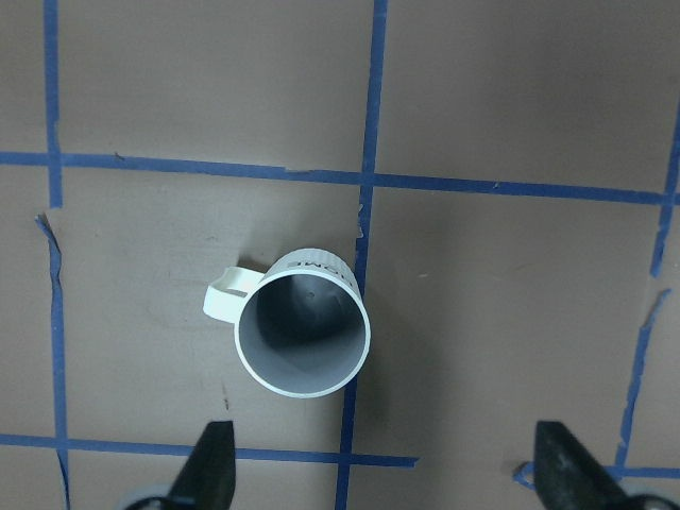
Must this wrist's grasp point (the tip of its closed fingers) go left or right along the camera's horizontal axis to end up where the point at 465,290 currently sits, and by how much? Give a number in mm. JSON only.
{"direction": "right", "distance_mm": 80}

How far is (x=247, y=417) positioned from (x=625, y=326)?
0.303 meters

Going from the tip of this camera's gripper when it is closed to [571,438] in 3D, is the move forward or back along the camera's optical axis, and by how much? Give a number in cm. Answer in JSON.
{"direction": "back", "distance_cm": 2.9}

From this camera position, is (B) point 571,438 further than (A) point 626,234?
No

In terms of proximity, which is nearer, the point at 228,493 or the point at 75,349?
the point at 228,493

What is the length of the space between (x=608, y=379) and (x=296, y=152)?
0.300m

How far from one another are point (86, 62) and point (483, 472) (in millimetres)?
429

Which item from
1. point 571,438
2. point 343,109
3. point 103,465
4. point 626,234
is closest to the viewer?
point 571,438

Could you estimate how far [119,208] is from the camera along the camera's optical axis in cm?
35.3

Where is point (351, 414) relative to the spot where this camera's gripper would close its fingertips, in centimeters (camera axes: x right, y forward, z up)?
(-0.7, 23.0, -6.9)

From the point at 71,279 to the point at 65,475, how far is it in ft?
0.542

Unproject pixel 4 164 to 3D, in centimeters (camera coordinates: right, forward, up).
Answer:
(-23.9, 34.4, 6.3)

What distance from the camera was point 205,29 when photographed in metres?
0.330

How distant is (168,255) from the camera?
0.360 m

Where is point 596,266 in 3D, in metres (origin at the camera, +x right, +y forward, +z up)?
(0.189, 0.369, -0.009)

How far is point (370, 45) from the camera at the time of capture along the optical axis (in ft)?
1.096

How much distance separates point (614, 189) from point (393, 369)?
21.1cm

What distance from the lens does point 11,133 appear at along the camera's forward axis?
0.341m

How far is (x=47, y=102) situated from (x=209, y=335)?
0.198m

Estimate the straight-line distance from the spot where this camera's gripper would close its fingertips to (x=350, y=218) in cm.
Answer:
21.5

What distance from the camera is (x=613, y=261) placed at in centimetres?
36.9

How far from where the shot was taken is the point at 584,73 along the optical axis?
0.341m

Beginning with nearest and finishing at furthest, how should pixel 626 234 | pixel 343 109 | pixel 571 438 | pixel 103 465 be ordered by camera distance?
pixel 571 438 → pixel 343 109 → pixel 626 234 → pixel 103 465

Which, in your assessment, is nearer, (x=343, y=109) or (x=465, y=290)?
(x=343, y=109)

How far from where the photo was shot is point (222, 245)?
0.360 m

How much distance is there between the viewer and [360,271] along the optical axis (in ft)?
1.200

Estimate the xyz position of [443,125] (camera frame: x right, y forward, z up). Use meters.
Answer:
(0.070, 0.346, 0.090)
